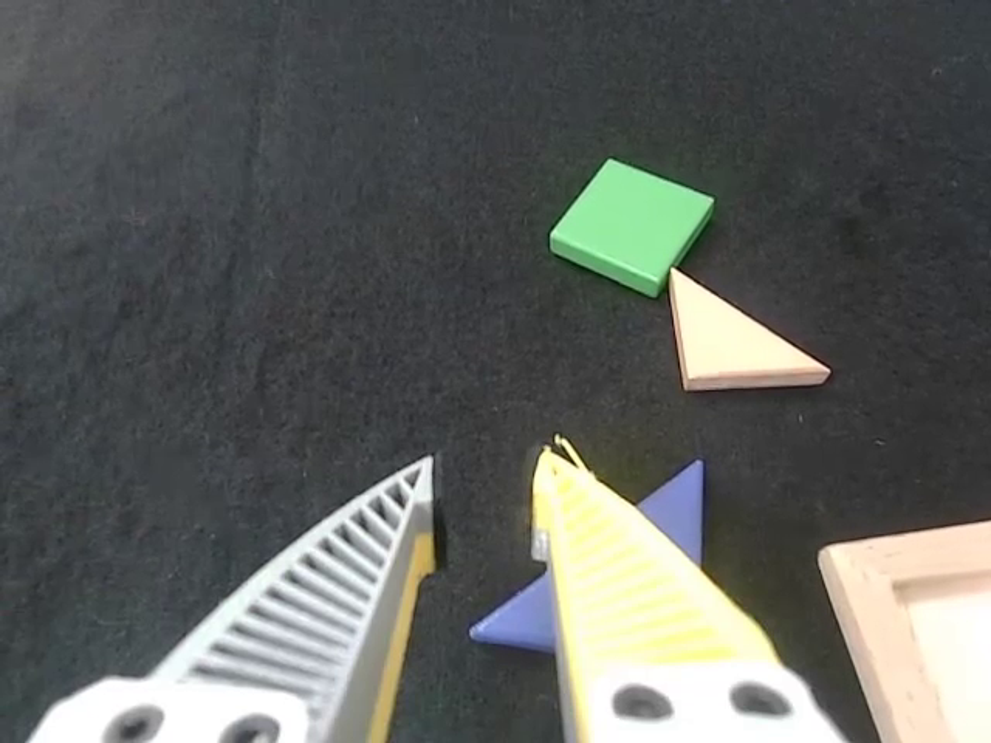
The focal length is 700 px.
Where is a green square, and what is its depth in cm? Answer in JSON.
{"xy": [632, 228], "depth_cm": 20.2}
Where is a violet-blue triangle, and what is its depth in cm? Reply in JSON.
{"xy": [675, 513], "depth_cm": 15.6}
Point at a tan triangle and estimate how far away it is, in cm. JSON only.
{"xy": [742, 350], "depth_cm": 17.9}
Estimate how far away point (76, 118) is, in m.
0.263
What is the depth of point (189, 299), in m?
0.215
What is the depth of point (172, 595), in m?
0.170
